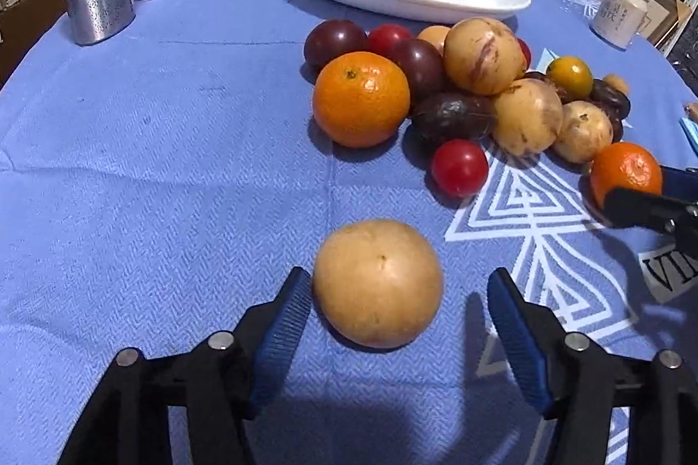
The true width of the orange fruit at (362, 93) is 45mm.
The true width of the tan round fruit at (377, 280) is 44mm.
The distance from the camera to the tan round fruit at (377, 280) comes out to 102mm.
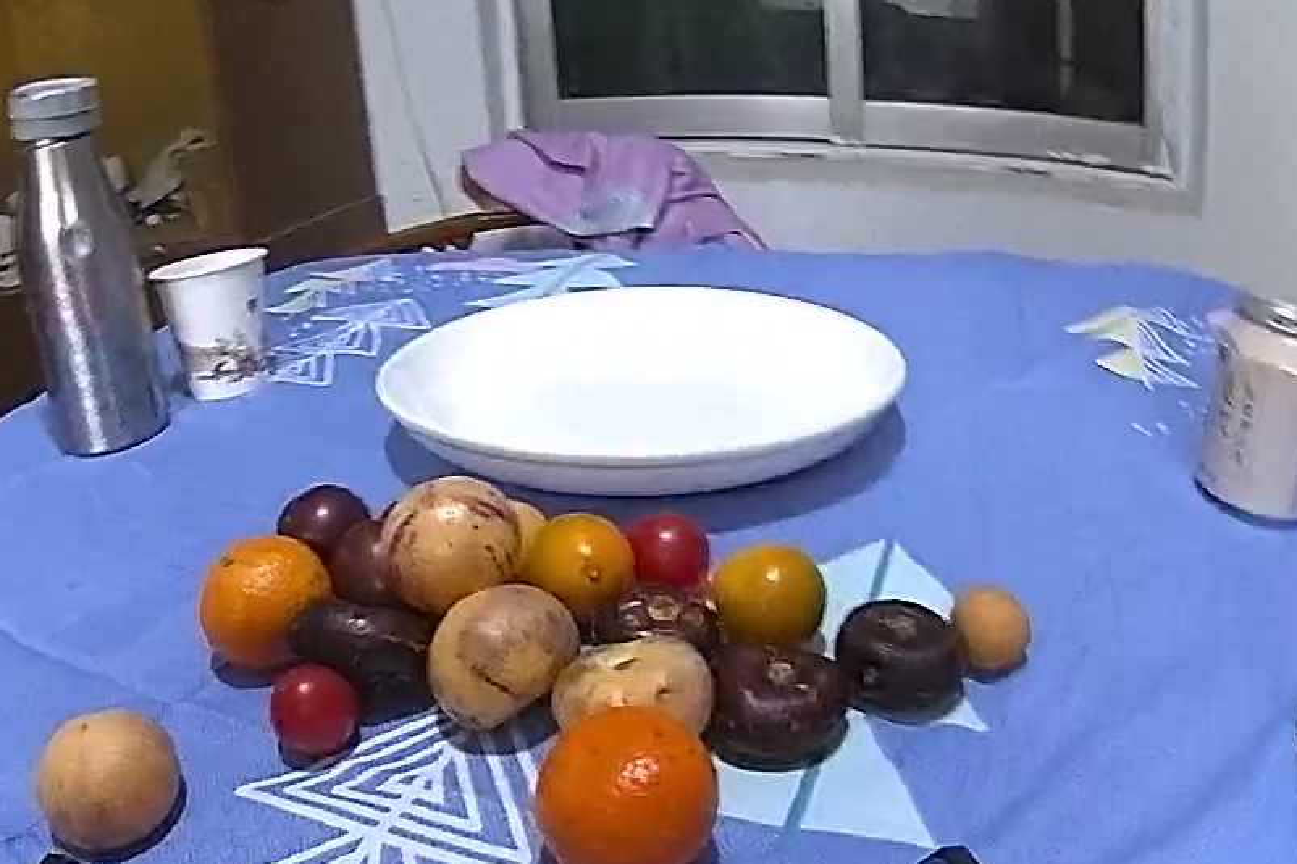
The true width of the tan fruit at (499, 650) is 46mm.
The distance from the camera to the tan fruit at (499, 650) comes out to 285mm.
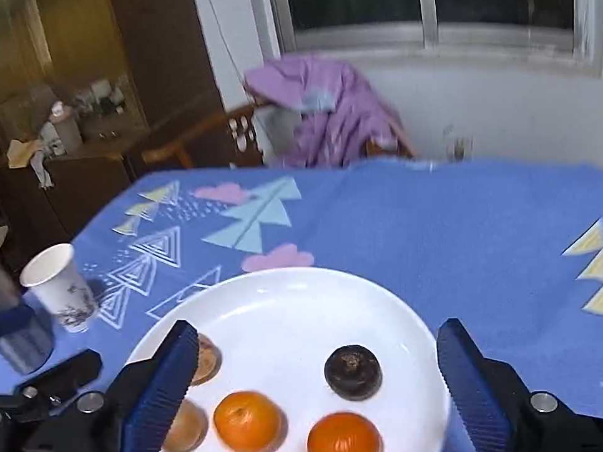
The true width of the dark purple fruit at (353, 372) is 40mm.
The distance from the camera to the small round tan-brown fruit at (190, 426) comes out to 243mm.
